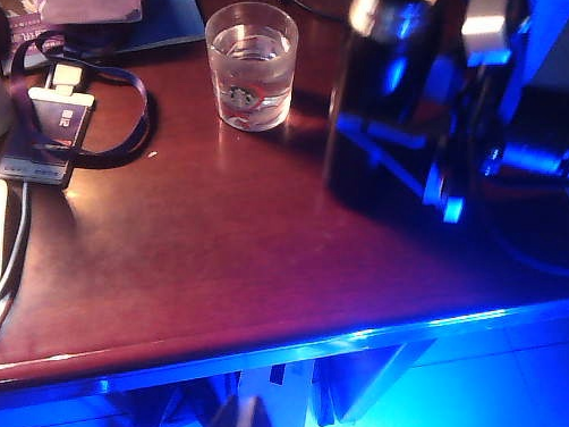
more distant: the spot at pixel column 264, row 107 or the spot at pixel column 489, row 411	the spot at pixel column 489, row 411
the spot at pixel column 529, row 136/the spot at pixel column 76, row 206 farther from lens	the spot at pixel column 76, row 206
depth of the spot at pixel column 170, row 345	15.2 inches
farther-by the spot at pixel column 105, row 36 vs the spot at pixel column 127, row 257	4.3 inches
